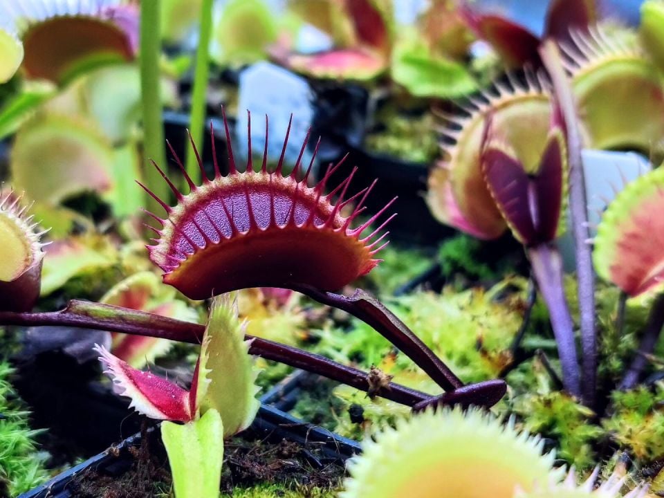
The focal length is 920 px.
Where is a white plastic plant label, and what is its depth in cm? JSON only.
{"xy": [602, 188], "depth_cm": 16.4}
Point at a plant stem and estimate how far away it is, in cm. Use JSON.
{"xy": [578, 217], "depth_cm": 15.0}
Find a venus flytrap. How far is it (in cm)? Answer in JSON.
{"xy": [536, 220], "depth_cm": 14.5}
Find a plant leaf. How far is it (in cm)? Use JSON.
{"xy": [228, 367], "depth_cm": 11.8}
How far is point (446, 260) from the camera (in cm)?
19.4
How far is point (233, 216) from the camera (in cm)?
11.6
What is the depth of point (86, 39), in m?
0.18
